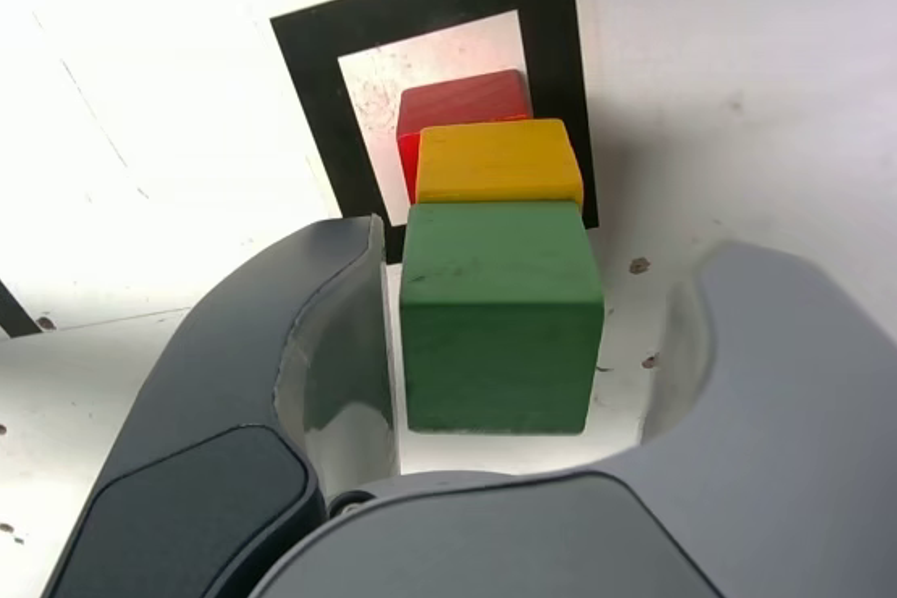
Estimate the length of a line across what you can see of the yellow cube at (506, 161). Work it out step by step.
Actual size ~ 4.0 cm
Edges: (418, 160), (576, 163)
Size in pixels = sqrt((576 - 418)**2 + (163 - 160)**2) = 158 px
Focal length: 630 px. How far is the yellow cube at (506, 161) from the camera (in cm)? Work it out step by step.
Distance = focal length * actual size / size in pixels = 630 * 4.0 / 158 = 15.9 cm
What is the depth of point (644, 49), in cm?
20.5
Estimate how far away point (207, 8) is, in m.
0.21
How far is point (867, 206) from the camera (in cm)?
23.1
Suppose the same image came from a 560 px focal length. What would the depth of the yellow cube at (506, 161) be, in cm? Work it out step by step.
Distance = focal length * actual size / size in pixels = 560 * 4.0 / 158 = 14.2 cm
